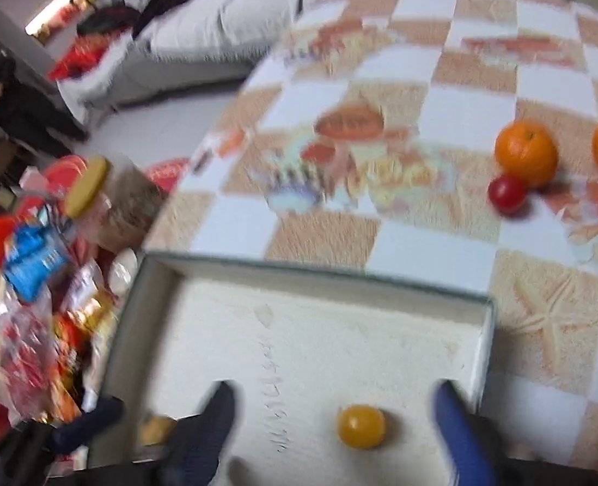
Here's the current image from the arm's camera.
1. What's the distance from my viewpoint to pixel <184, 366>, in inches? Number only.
7.6
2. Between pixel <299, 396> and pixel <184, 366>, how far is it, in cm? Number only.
8.2
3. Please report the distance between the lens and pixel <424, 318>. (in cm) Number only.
14.9
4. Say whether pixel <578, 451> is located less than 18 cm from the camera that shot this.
Yes
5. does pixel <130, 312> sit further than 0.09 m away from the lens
Yes
